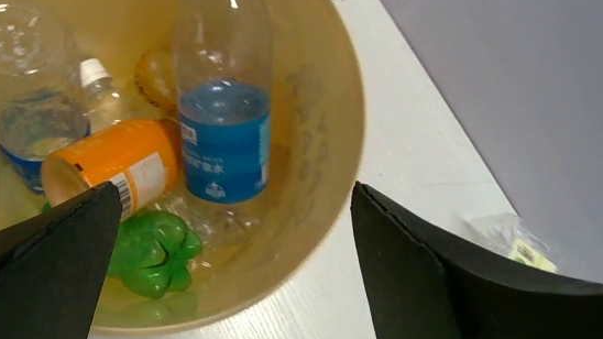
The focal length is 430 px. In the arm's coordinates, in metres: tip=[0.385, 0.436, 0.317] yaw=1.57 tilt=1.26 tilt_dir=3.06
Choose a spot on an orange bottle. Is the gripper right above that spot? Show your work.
Orange bottle: at (134, 154)
Spot straight below the gripper: (184, 250)
Error right in the picture ≈ -0.040 m
Error up in the picture ≈ 0.057 m
Picture right, in the arm's axes = (cos(yaw), sin(yaw)) = (cos(1.57), sin(1.57)) = (0.001, 1.000)
Picture up, in the arm's axes = (-sin(yaw), cos(yaw)) = (-1.000, 0.001)
Move = error right × picture right + error up × picture up = -0.040 × (0.001, 1.000) + 0.057 × (-1.000, 0.001) = (-0.057, -0.040) m
New position = tip + move = (0.385, 0.436) + (-0.057, -0.040) = (0.328, 0.396) m
Distance to move = √((-0.057)² + (-0.040)²) = 0.070 m
Lined up (within 0.02 m)? 0.070 ≥ 0.02, so no
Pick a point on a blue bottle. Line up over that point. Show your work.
Blue bottle: at (222, 48)
Spot straight below the gripper: (184, 250)
Error right in the picture ≈ 0.006 m
Error up in the picture ≈ 0.108 m
Picture right, in the arm's axes = (cos(yaw), sin(yaw)) = (cos(1.57), sin(1.57)) = (0.001, 1.000)
Picture up, in the arm's axes = (-sin(yaw), cos(yaw)) = (-1.000, 0.001)
Move = error right × picture right + error up × picture up = 0.006 × (0.001, 1.000) + 0.108 × (-1.000, 0.001) = (-0.108, 0.006) m
New position = tip + move = (0.385, 0.436) + (-0.108, 0.006) = (0.277, 0.442) m
Distance to move = √((-0.108)² + 0.006²) = 0.108 m
Lined up to begin with (within 0.02 m)? 0.108 ≥ 0.02, so no
